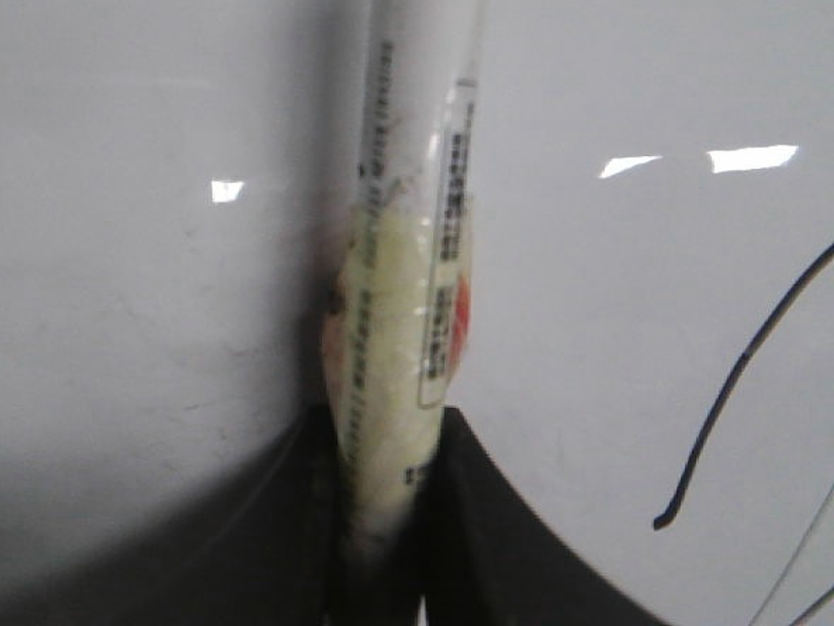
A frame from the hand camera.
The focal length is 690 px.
When passing the marker @ (405,232) over to the stroke @ (730,384), does the object travel leftward in the photo? Answer: no
Suppose this photo were printed on window glass so it reads correctly from indoors. Seen from indoors, is the stroke @ (730,384) to the left or right of the marker @ (405,232)? Answer: right
